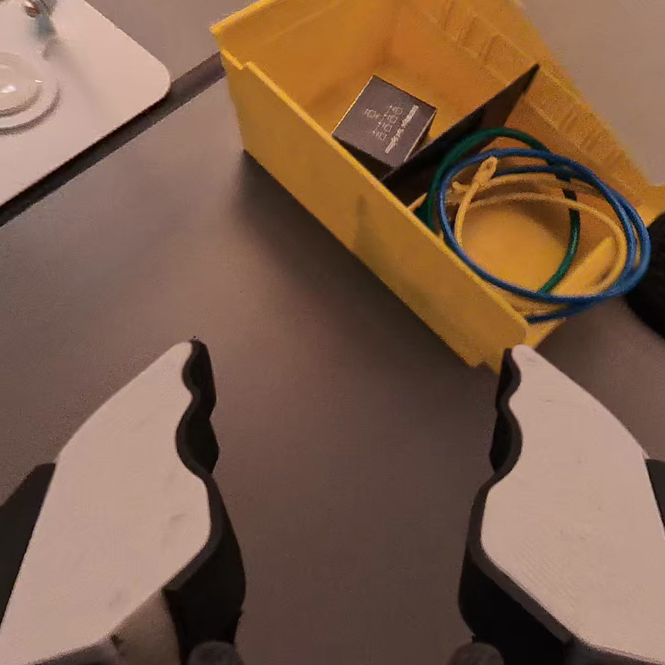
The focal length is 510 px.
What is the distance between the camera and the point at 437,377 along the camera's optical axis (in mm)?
384

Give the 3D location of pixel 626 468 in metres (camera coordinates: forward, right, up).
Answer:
(0.082, 0.050, -0.023)

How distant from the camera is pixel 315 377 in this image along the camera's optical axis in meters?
0.373

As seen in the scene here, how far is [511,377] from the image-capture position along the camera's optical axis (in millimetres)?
112

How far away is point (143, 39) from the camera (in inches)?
19.08

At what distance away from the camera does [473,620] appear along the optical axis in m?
0.071

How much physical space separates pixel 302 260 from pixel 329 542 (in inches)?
8.39

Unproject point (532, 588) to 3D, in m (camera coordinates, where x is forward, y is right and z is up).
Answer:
(0.063, 0.026, -0.034)

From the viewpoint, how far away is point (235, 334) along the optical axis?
38.0cm

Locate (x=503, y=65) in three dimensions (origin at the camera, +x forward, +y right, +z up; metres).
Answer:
(0.431, 0.140, 0.213)

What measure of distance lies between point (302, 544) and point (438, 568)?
9.3 centimetres

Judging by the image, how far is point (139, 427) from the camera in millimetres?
96

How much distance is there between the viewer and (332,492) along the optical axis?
340 millimetres

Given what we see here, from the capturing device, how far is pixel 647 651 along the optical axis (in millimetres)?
55
